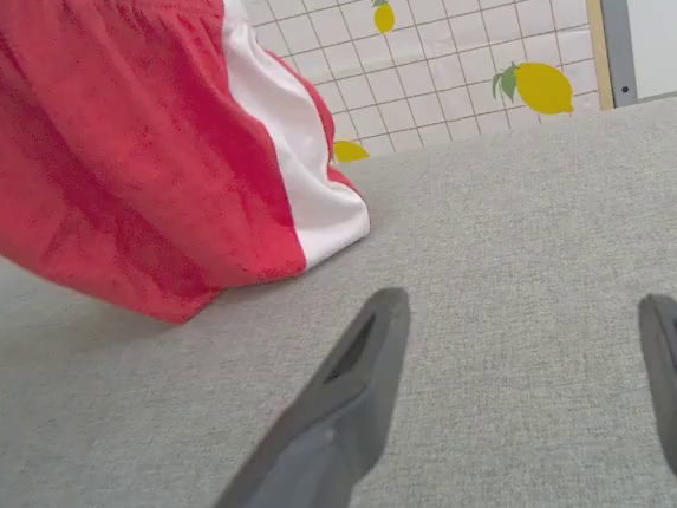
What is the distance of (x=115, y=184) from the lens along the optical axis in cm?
27.2

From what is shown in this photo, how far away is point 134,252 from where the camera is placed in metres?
0.30

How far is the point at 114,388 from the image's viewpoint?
11.61 inches

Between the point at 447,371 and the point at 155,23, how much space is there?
0.18 meters

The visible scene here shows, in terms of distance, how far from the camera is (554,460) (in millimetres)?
169

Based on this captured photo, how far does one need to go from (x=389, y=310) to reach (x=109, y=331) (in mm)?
271

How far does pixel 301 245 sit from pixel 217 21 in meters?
0.11

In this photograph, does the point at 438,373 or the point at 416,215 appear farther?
the point at 416,215

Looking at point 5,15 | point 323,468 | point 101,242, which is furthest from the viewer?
point 101,242

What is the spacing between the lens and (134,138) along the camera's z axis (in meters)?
0.27

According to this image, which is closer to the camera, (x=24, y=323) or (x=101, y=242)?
(x=101, y=242)

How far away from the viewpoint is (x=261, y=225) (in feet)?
0.98

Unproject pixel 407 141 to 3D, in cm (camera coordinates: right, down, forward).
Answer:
(10.9, -18.1, 94.8)

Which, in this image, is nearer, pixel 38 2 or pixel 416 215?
pixel 38 2

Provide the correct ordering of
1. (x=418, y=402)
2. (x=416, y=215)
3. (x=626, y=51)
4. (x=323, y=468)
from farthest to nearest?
(x=626, y=51), (x=416, y=215), (x=418, y=402), (x=323, y=468)

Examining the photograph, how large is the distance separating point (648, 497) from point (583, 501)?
0.02m

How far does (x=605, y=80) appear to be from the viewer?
80.0cm

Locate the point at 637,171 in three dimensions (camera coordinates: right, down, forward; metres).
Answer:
(0.152, -0.043, 0.277)

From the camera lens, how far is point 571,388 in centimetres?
18.5

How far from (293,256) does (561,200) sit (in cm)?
13.7

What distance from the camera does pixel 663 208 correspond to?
243 mm

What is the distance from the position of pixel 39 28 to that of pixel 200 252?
0.11 m

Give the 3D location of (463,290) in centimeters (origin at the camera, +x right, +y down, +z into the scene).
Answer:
(5.4, 1.6, 25.1)
